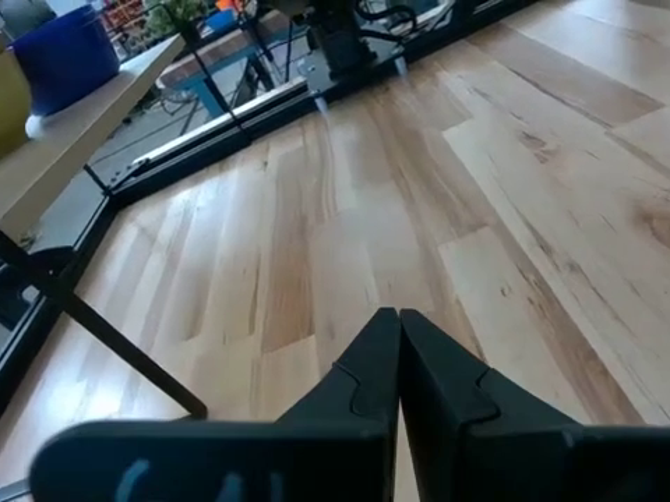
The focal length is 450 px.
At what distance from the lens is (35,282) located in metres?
0.199

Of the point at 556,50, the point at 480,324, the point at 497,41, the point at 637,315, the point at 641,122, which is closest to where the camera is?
the point at 637,315

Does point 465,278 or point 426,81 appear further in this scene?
point 426,81

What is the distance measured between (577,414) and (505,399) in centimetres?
14.0

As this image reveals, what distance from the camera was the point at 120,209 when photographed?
618mm

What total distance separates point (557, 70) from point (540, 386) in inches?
12.37

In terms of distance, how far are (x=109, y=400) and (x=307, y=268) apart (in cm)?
16.4

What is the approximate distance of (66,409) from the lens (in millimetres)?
335

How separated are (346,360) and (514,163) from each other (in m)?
0.283

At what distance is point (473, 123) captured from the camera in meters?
0.384

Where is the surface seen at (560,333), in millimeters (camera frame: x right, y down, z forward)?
(105, 39, 204)

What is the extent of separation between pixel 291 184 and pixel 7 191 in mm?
249

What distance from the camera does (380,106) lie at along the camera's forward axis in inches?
19.76

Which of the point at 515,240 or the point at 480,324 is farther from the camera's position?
the point at 515,240

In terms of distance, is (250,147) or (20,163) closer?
(20,163)

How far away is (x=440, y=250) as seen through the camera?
28.4cm

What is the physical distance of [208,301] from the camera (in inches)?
14.10

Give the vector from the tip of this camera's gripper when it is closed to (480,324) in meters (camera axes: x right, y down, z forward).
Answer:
(0.058, 0.017, 0.119)

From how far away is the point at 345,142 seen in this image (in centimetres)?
47.1

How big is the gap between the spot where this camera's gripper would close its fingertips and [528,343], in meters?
0.126

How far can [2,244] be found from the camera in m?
0.190

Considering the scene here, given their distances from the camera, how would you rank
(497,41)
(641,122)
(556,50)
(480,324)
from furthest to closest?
(497,41) > (556,50) > (641,122) > (480,324)

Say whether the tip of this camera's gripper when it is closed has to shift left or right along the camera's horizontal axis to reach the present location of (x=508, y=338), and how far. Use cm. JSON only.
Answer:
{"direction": "right", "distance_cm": 6.8}

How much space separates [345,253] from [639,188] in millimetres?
188

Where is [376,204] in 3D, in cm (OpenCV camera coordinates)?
(3.3, -3.7, 35.8)

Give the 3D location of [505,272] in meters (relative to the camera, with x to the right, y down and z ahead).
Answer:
(0.095, 0.012, 0.246)

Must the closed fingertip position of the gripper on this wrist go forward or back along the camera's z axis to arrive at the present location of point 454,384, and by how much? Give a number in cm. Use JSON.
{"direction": "back", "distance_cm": 4.1}
